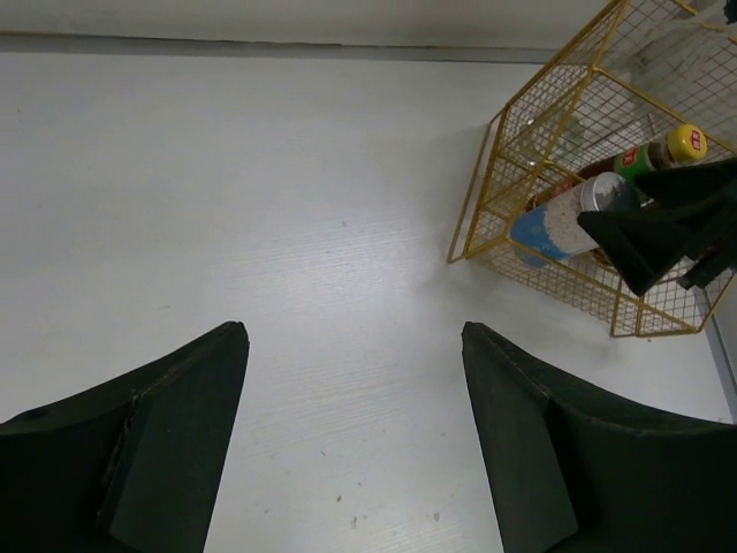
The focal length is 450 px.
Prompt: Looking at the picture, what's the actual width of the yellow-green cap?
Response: Width-wise, the yellow-green cap comes in at 31 millimetres.

